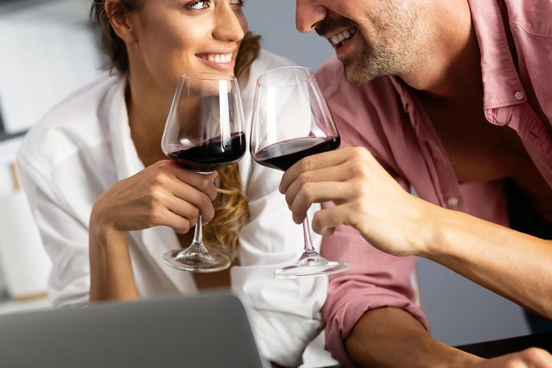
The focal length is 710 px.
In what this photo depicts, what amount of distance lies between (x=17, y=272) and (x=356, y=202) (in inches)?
70.9

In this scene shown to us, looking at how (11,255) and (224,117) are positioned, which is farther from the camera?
(11,255)

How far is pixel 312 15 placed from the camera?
1295 millimetres

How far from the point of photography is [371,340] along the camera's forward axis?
3.53ft

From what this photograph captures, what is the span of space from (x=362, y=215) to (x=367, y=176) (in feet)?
0.17

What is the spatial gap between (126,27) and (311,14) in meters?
0.49

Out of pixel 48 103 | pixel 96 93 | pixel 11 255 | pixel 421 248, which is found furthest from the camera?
pixel 48 103

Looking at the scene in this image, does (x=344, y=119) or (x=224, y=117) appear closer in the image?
(x=224, y=117)

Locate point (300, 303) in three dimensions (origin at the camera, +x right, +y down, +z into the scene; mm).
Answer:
(48, 232, 1417)

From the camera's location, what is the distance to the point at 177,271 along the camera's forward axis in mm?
1549

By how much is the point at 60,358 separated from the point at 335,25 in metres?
0.83

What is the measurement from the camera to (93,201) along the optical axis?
162 cm

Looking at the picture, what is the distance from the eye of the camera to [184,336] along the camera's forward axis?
0.69m

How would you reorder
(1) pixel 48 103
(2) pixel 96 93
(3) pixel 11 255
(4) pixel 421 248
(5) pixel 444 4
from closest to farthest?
1. (4) pixel 421 248
2. (5) pixel 444 4
3. (2) pixel 96 93
4. (3) pixel 11 255
5. (1) pixel 48 103

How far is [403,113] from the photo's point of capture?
1447mm

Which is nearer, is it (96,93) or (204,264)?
(204,264)

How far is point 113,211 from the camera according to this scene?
4.11ft

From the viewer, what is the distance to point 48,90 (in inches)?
113

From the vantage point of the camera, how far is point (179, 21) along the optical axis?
1.43 m

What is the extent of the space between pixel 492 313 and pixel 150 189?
1.52 metres

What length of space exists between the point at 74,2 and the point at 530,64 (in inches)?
75.5

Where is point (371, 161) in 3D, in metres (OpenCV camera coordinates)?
(0.12, -0.03, 0.93)

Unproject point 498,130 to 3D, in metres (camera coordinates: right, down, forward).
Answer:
(0.45, -0.11, 1.47)
